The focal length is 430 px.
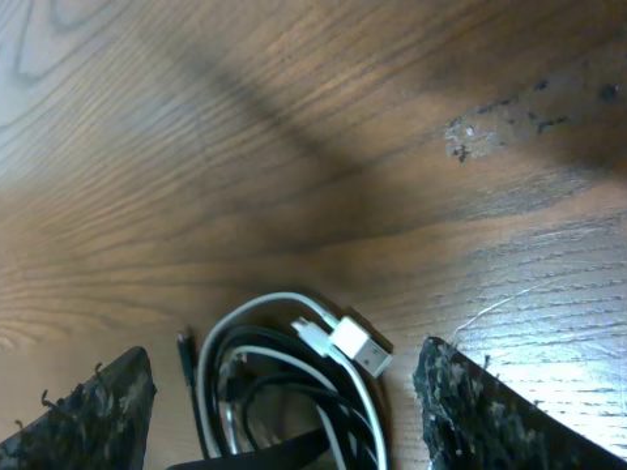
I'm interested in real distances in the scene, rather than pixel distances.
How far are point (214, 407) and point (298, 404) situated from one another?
0.203 feet

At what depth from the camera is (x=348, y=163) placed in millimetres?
186

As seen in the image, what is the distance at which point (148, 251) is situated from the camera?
0.931ft

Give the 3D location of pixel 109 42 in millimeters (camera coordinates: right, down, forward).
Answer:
(-138, -130, 272)

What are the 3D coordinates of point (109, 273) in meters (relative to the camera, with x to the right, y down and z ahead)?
(-0.161, 0.030, 0.320)

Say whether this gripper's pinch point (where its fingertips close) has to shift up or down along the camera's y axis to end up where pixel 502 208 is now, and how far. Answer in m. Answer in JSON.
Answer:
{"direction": "up", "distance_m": 0.044}

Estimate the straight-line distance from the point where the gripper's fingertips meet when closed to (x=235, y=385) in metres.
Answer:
0.161

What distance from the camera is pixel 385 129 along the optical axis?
17.4 centimetres

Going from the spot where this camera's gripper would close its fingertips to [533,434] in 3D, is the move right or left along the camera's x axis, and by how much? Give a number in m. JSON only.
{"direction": "right", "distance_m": 0.041}

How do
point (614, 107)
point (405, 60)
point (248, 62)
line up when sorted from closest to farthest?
point (614, 107) < point (405, 60) < point (248, 62)

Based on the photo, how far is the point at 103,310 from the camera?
333 mm

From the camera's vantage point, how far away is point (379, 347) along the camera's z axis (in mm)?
191

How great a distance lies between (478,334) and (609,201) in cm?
6.3

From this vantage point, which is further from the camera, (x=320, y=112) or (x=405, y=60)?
(x=320, y=112)

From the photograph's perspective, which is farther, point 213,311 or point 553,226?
point 213,311

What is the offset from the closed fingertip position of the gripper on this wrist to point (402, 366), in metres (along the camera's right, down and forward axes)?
(0.047, 0.022, 0.092)

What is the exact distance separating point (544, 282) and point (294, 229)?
0.348 feet

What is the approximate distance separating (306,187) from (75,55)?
0.230 m

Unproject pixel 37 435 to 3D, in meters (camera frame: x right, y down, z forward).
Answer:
(-0.042, 0.030, 0.060)

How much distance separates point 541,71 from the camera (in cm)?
14.1

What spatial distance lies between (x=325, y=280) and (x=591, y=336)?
0.336 ft

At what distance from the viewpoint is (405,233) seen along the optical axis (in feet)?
0.577

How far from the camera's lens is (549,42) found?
5.46 inches

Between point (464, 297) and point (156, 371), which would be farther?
point (156, 371)

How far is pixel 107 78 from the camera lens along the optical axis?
280 mm

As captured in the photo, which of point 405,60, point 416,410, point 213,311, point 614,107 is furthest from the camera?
point 213,311

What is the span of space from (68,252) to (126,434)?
0.322 meters
